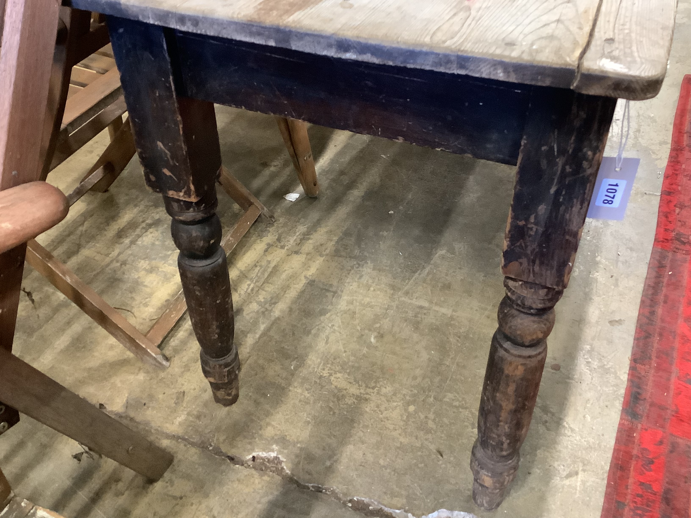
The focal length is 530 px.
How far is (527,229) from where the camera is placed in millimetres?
620

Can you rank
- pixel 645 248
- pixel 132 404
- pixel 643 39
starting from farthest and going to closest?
pixel 645 248
pixel 132 404
pixel 643 39

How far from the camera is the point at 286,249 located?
5.01 ft

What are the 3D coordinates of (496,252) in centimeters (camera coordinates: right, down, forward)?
(42, -2, 149)

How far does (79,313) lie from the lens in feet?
4.57

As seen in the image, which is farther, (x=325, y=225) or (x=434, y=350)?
(x=325, y=225)

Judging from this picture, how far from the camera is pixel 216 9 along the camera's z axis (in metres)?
0.56

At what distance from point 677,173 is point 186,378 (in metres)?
1.58

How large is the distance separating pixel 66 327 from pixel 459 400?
3.24ft

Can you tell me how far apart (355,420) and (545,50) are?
863 millimetres

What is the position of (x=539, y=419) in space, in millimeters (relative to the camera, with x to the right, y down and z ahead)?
(411, 341, 1128)

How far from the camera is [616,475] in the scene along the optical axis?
3.37 feet

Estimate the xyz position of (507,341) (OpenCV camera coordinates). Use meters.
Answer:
(0.23, 0.12, 0.76)

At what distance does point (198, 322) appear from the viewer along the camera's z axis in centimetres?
101

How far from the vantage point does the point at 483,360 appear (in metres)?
1.24

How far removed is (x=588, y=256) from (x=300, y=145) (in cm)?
86

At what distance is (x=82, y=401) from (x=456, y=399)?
74cm

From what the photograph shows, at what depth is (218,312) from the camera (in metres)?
1.00

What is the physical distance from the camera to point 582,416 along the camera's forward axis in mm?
1125

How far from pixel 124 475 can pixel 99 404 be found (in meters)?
0.19

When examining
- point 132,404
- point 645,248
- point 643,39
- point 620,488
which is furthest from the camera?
point 645,248

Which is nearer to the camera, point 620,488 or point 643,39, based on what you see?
point 643,39

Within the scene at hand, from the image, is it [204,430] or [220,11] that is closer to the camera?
[220,11]
